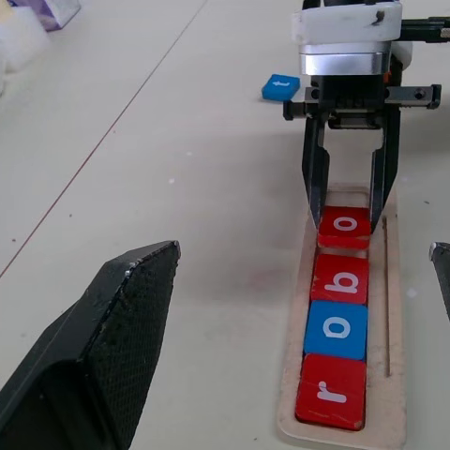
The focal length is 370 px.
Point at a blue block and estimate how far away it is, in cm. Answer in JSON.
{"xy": [337, 325], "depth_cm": 19.4}
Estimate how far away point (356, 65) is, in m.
0.16
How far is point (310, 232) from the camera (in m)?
0.24
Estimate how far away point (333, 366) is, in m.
0.18
